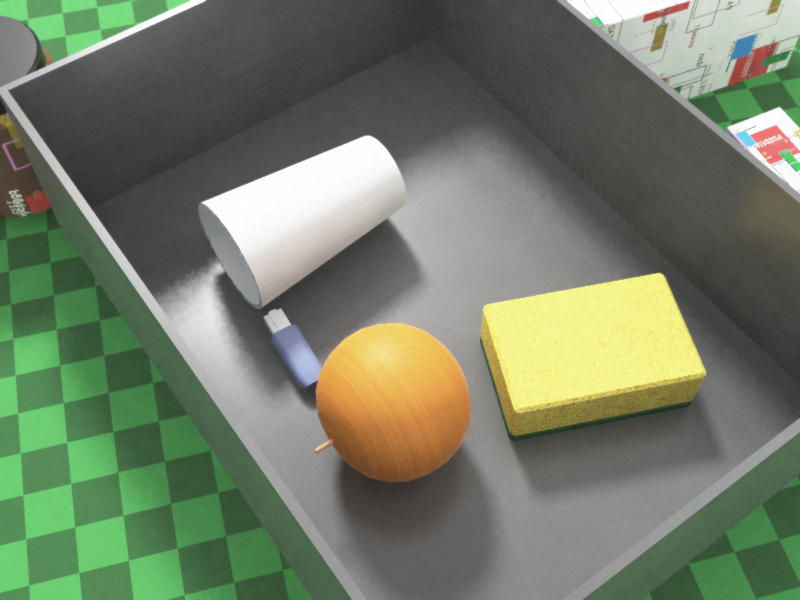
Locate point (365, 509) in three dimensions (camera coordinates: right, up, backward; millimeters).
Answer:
(-19, -113, -549)

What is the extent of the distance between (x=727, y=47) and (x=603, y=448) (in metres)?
0.299

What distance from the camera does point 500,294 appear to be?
625mm

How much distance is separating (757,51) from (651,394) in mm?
290

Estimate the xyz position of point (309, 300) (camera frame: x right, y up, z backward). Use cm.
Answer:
(-5.5, 0.0, -62.3)

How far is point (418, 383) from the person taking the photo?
500 mm

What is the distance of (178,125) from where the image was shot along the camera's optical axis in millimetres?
658

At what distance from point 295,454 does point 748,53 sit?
0.415 meters

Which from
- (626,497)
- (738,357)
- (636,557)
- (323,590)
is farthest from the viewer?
(738,357)

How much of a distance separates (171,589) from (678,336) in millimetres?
303

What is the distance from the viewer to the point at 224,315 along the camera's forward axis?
24.31 inches

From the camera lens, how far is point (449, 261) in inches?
25.15

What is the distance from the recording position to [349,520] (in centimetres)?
54.6

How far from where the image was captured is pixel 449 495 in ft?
1.815

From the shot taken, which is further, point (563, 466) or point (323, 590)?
point (563, 466)

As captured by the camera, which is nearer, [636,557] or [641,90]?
[636,557]

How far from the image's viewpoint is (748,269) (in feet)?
1.887
